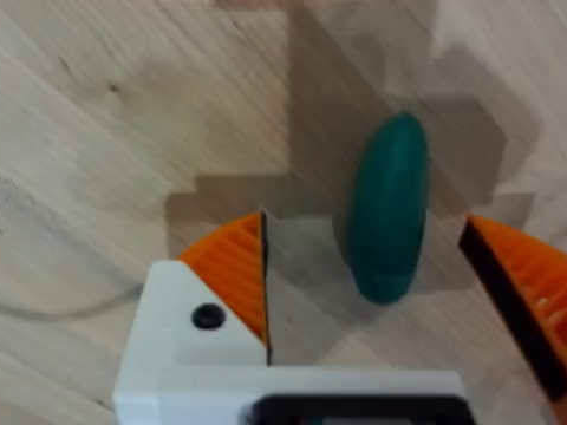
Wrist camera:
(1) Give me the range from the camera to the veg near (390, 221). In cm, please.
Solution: 18.2 cm.
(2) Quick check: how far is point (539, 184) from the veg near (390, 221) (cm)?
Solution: 8.9 cm.
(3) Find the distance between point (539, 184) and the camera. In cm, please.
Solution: 21.7 cm.
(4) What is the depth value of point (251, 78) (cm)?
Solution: 17.9 cm.
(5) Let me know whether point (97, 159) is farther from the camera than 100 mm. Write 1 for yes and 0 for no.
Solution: 1
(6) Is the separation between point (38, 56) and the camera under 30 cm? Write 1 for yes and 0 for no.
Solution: 1
